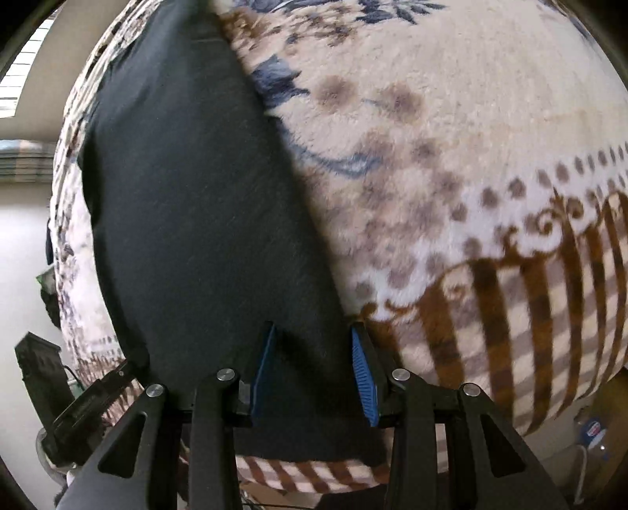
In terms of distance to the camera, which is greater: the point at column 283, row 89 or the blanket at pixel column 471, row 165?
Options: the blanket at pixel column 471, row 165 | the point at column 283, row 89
the point at column 283, row 89
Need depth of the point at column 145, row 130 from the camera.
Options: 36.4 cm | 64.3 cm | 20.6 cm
20.6 cm
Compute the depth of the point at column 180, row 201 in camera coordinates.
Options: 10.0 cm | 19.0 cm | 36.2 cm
19.0 cm
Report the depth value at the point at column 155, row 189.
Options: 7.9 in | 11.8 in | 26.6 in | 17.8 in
7.9 in
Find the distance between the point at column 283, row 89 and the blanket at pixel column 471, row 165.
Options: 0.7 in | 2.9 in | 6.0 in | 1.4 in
6.0 in
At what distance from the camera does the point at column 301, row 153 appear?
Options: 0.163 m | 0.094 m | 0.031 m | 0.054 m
0.163 m
